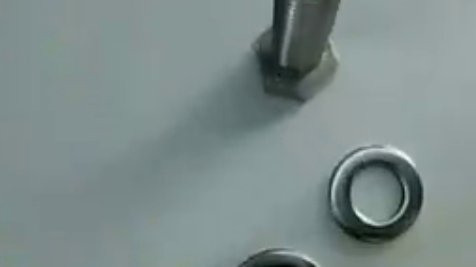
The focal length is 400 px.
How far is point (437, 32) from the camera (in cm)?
16.7
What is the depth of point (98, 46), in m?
0.157
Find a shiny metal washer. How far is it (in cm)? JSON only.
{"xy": [373, 157], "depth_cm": 14.8}
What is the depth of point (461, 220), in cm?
14.5
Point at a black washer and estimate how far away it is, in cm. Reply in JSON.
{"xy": [290, 262], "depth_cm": 13.4}
